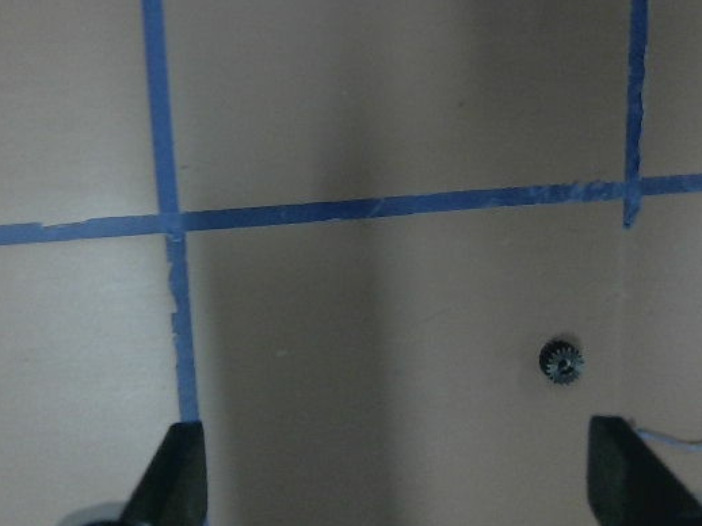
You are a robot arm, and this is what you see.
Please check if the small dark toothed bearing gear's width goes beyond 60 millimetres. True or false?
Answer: False.
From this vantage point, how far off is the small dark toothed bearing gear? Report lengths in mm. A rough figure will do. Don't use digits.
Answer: Three hundred forty-nine millimetres.
